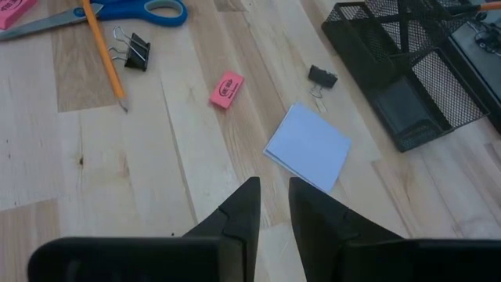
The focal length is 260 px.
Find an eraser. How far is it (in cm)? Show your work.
Location: (223, 95)
Endpoints: (217, 83), (236, 94)
Span in the image = sqrt((236 - 217)**2 + (94 - 83)**2) = 22 px
Real span ~ 2.2 cm
Distance = focal length * real span / span in the image = 260 * 2.2 / 22 = 26.0 cm
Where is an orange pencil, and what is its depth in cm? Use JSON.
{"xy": [113, 77], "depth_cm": 23.8}
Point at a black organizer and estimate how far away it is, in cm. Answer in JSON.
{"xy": [387, 34], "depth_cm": 33.3}
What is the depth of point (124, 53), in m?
0.26
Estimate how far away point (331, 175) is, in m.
0.26
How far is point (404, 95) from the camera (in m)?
0.34
